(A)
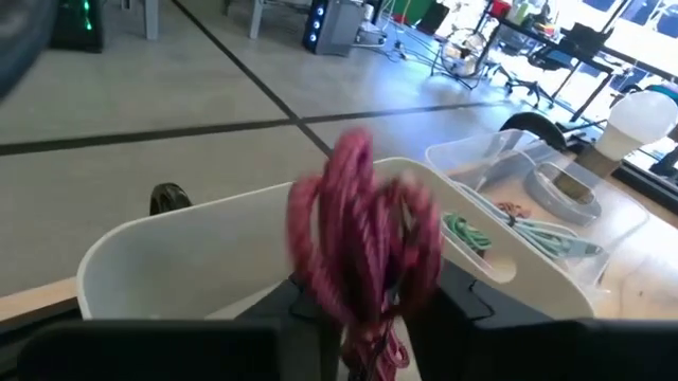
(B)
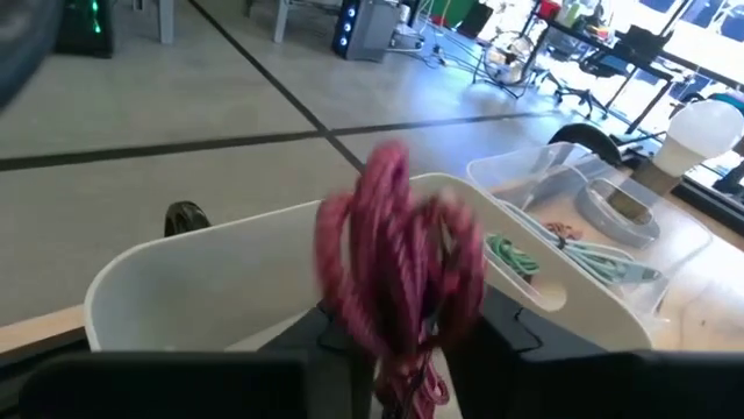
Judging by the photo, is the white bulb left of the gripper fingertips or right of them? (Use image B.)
Right.
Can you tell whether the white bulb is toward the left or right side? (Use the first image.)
Right.
